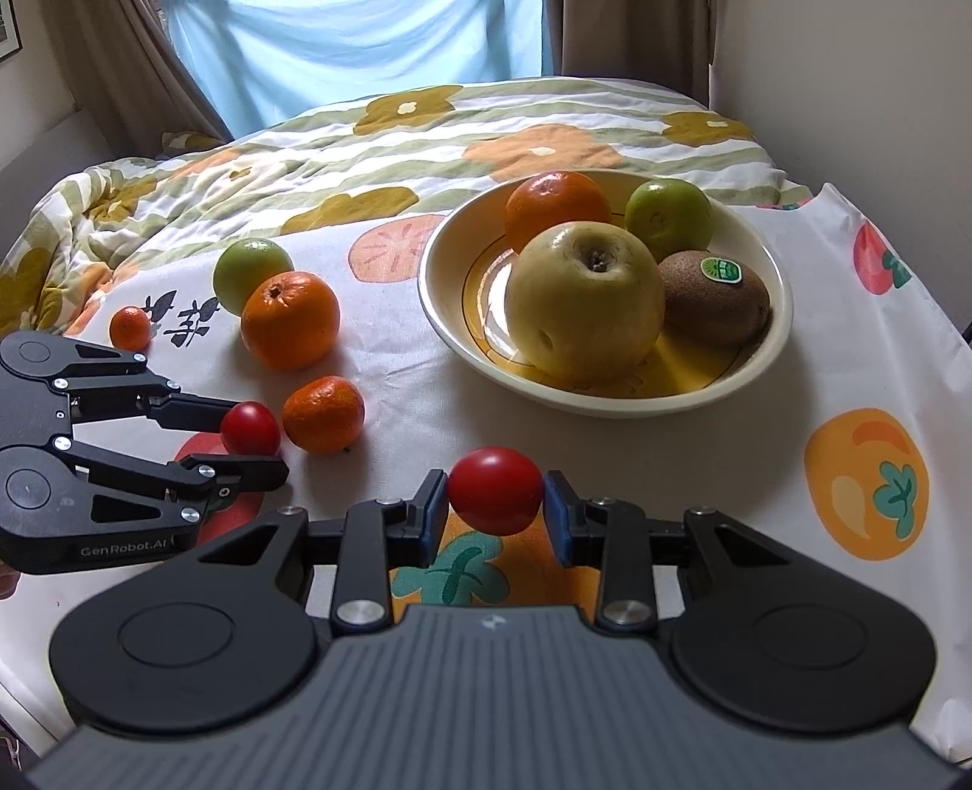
- How wide does the green apple seen at 585,291 measure in millimetres? A rough figure will do.
- A grasp on the green apple seen at 585,291 requires a jaw opening of about 68 millimeters.
- Length of the straight line joining the kiwi seen at 717,300 and the green apple seen at 585,291 in millimetres? A rough figure will do.
- The Euclidean distance from the kiwi seen at 717,300 to the green apple seen at 585,291 measures 73 millimeters.
- Camera-to-green apple seen at 585,291 range in millimetres? A rough figure will do.
- As far as I can tell, the green apple seen at 585,291 is 171 millimeters from the camera.
